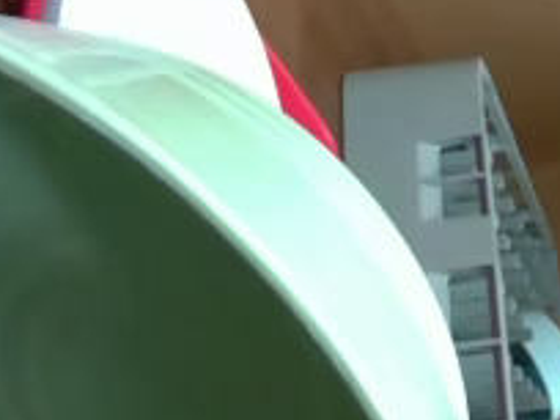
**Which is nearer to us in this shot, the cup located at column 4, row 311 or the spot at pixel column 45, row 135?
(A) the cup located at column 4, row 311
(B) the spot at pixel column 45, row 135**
(B)

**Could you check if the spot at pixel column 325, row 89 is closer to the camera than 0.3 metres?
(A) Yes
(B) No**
(B)

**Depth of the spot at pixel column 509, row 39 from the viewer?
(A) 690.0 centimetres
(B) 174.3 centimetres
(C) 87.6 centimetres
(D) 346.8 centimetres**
(C)

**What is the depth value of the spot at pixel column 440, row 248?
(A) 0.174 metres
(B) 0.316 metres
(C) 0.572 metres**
(C)

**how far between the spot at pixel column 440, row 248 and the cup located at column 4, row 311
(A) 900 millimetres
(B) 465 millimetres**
(B)

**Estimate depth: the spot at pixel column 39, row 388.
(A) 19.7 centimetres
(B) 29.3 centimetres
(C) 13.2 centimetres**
(C)

